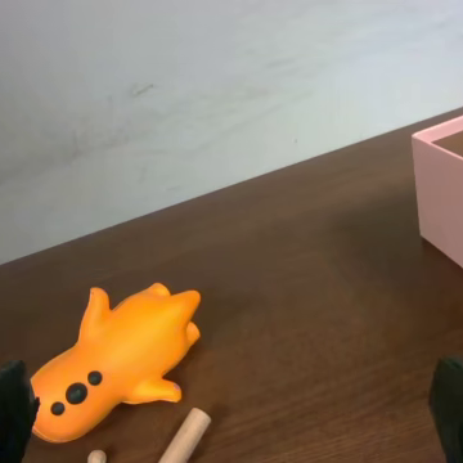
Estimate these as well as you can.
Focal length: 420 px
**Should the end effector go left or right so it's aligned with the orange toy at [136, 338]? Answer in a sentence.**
Aligning the TCP with the orange toy at [136, 338] requires a shift to the left.

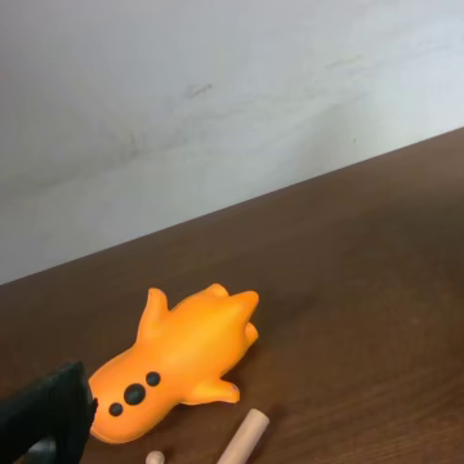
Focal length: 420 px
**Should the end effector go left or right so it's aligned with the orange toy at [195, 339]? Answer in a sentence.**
Aligning the TCP with the orange toy at [195, 339] requires a shift to the left.

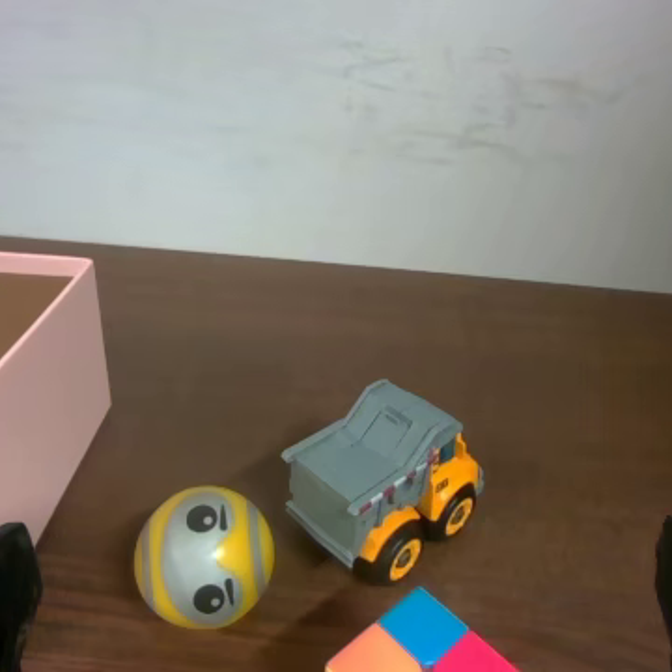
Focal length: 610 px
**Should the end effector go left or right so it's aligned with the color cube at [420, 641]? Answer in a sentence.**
Aligning the TCP with the color cube at [420, 641] requires a shift to the right.

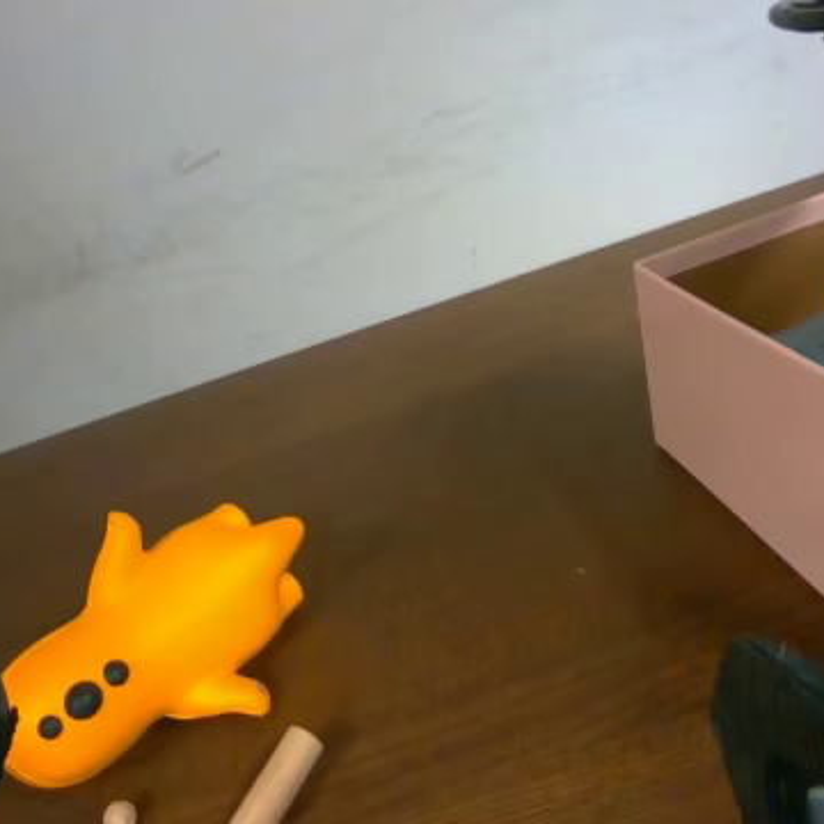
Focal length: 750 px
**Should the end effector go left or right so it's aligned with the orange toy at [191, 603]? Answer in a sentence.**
Aligning the TCP with the orange toy at [191, 603] requires a shift to the left.

